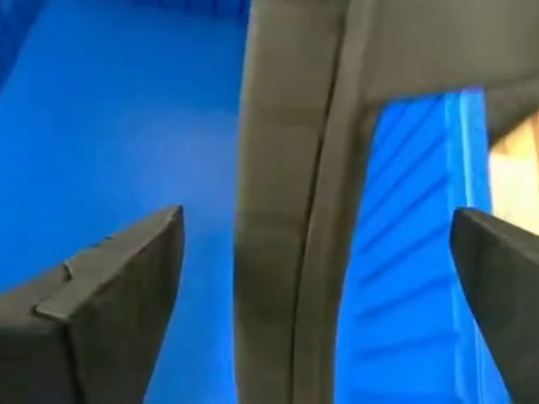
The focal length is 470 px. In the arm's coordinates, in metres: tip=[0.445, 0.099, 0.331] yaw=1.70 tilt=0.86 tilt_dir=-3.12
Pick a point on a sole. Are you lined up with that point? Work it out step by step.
Sole: pixel (298, 175)
Where the gripper would land if lowered straight down: (329, 231)
Error right in the picture ≈ -0.009 m
Error up in the picture ≈ 0.005 m
Picture right, in the arm's axes = (cos(yaw), sin(yaw)) = (cos(1.70), sin(1.70)) = (-0.129, 0.992)
Picture up, in the arm's axes = (-sin(yaw), cos(yaw)) = (-0.992, -0.129)
Move = error right * picture right + error up * picture up = -0.009 * (-0.129, 0.992) + 0.005 * (-0.992, -0.129) = (-0.004, -0.010) m
Target = tip + move = (0.445, 0.099) + (-0.004, -0.010) = (0.441, 0.089) m
Length of the move = sqrt((-0.004)^2 + (-0.010)^2) = 0.011 m
Lined up (within 0.02 m)? 0.011 < 0.02, so yes
